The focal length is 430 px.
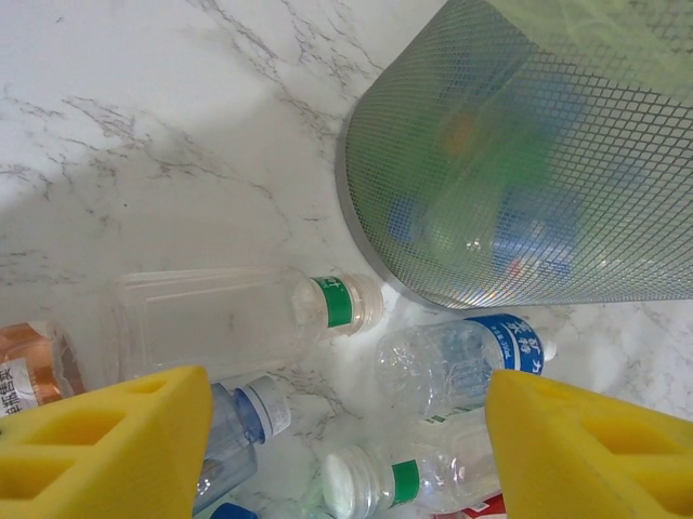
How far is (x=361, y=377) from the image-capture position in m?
0.308

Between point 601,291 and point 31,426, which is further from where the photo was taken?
point 601,291

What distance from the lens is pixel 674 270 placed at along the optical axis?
18.3 cm

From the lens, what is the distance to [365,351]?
31.4 centimetres

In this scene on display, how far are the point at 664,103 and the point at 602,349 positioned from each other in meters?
0.414

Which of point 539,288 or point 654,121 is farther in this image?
point 539,288

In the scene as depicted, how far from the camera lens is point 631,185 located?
0.163 meters

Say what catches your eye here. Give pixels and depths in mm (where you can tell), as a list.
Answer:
- green band [334, 302]
- white-capped clear bottle [412, 476]
- blue-labelled bottle [465, 358]: 312 mm

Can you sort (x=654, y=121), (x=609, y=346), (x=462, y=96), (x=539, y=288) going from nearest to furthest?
1. (x=654, y=121)
2. (x=462, y=96)
3. (x=539, y=288)
4. (x=609, y=346)

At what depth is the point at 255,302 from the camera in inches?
8.91

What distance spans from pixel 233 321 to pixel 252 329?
0.47 inches

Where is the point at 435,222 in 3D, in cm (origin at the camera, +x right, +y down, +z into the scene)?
(5.4, -2.1, 25.2)

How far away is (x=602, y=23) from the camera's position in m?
0.139

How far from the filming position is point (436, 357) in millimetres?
311

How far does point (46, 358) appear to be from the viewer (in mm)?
165

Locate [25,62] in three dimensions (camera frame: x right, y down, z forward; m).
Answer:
(-0.179, -0.110, 0.235)

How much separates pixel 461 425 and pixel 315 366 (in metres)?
0.109

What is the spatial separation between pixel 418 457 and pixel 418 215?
0.151 metres
